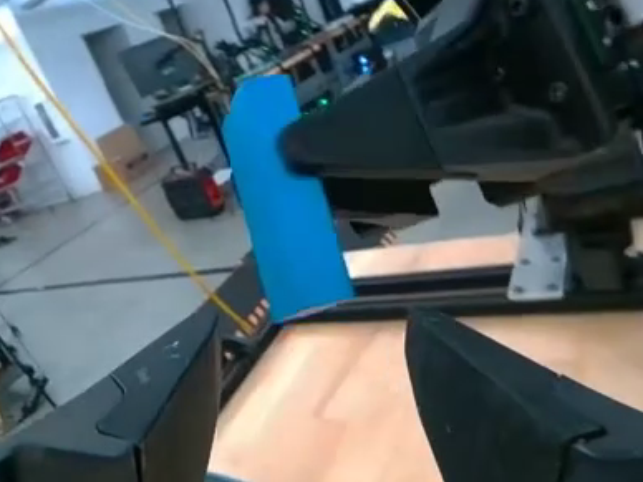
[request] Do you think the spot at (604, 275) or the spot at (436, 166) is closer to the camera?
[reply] The spot at (436, 166).
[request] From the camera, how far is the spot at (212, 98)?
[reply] 4.796 m.
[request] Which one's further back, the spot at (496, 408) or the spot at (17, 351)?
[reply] The spot at (17, 351).
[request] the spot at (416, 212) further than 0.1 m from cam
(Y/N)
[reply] Y.
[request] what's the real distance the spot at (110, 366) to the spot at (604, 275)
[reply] 2.619 m.
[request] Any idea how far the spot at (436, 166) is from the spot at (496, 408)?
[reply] 0.081 m.
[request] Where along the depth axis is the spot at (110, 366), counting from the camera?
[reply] 2.675 m.
